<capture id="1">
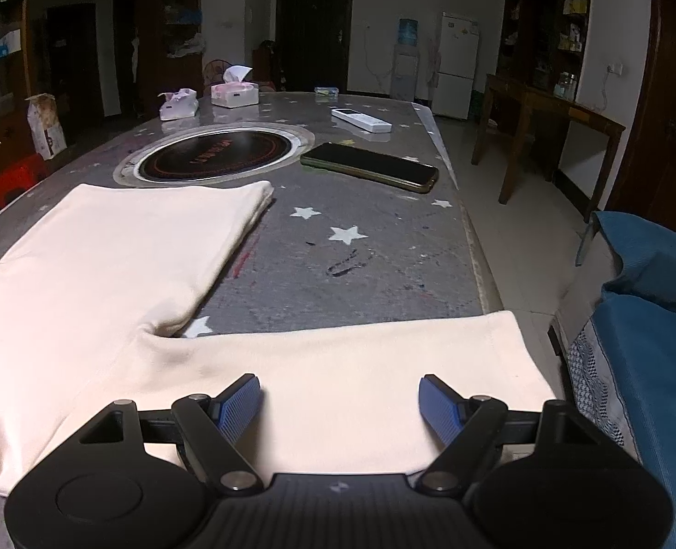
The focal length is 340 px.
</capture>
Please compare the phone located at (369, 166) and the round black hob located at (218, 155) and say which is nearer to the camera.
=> the phone
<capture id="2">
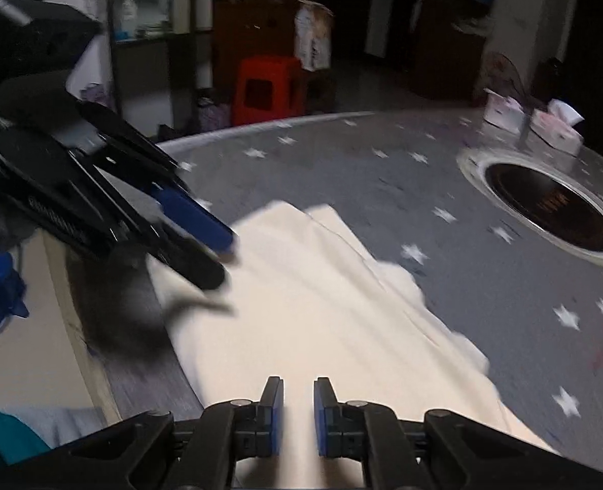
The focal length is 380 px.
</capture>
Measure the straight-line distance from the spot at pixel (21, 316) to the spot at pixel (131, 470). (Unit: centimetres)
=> 135cm
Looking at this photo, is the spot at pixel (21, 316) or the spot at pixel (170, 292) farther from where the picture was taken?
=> the spot at pixel (21, 316)
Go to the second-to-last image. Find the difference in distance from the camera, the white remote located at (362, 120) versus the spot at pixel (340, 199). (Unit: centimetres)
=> 24cm
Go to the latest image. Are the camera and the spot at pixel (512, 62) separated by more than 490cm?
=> no
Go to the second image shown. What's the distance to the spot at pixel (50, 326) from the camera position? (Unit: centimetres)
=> 101cm
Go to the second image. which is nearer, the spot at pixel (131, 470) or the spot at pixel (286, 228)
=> the spot at pixel (131, 470)
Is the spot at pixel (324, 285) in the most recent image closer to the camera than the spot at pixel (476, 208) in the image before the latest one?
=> yes
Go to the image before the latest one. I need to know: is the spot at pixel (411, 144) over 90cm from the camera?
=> no
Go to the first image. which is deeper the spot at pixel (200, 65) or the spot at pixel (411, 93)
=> the spot at pixel (411, 93)
